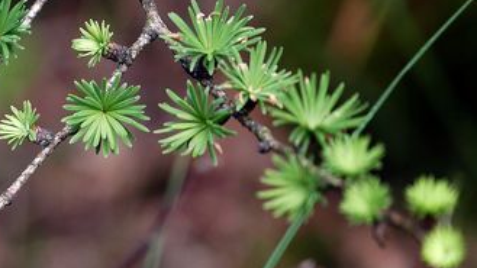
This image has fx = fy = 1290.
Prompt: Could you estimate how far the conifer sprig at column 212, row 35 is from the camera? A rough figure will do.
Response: About 36 centimetres from the camera.

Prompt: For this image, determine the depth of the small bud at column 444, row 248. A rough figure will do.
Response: The small bud at column 444, row 248 sits about 36 centimetres away.

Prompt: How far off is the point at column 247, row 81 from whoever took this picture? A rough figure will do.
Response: 36 centimetres or so.

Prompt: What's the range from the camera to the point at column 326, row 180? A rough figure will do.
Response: About 37 centimetres from the camera.

